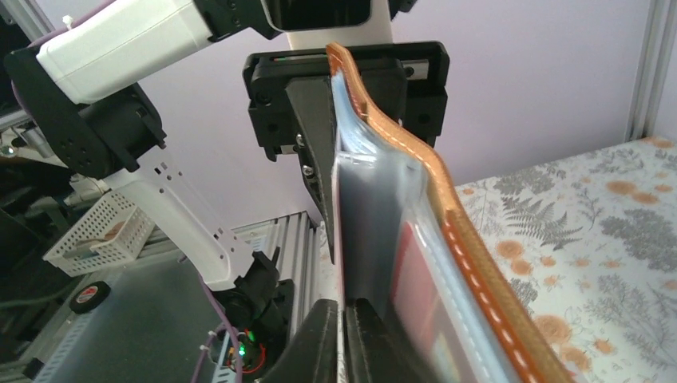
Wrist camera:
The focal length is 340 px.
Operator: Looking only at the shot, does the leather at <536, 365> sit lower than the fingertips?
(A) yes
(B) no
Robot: A
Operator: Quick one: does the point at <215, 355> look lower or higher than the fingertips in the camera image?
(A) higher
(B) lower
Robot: B
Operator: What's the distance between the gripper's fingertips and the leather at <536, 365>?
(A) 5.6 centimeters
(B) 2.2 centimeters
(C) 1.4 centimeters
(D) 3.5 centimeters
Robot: A
